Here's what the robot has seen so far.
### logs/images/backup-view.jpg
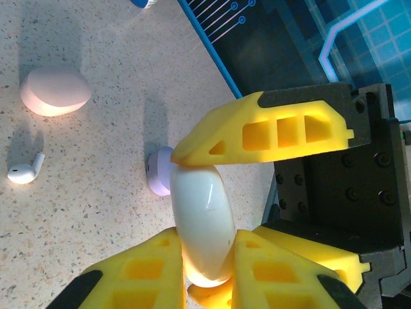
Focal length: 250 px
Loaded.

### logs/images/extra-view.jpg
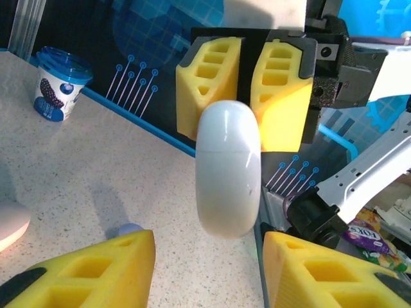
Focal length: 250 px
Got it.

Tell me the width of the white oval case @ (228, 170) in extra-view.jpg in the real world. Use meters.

0.021 m

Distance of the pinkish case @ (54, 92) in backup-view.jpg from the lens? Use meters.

0.217 m

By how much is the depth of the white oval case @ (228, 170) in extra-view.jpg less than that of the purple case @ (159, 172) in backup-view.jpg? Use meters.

0.205 m

